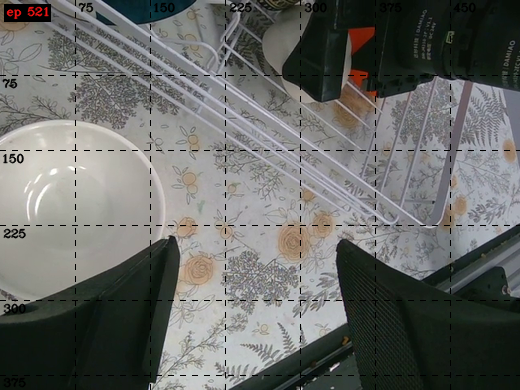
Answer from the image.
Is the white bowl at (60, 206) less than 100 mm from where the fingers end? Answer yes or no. No
